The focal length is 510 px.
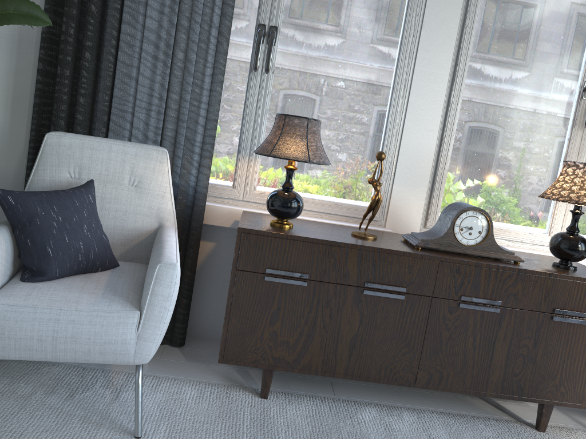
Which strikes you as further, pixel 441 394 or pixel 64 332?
pixel 441 394

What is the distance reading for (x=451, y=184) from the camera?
88.0 inches

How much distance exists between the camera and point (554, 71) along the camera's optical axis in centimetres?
220

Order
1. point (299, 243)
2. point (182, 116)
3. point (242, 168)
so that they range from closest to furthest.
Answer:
point (299, 243), point (182, 116), point (242, 168)

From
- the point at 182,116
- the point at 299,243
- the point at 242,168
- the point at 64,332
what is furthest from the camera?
the point at 242,168

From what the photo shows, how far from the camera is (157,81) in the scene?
1932 mm

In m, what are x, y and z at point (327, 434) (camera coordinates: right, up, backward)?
(0.11, -0.76, -1.65)

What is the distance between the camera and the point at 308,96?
2156 mm

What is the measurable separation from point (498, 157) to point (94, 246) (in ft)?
5.54

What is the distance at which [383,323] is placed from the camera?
5.78 ft

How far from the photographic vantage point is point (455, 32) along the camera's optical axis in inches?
84.0

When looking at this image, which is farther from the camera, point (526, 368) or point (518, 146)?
point (518, 146)

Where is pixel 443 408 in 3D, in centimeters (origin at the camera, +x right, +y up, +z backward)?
(58, -81, -195)

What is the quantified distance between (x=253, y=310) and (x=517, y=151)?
1.37 m

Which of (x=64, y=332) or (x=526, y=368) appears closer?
(x=64, y=332)

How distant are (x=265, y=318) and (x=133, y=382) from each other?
1.70 ft

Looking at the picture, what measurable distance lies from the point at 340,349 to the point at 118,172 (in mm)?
1017

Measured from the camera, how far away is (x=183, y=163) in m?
2.00

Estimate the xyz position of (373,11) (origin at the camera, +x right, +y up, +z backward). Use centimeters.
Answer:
(34, 79, -213)

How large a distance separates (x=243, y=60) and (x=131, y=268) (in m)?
0.97

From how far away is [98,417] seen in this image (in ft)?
5.05

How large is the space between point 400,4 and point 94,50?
4.11 ft

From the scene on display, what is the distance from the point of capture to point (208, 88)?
2008mm
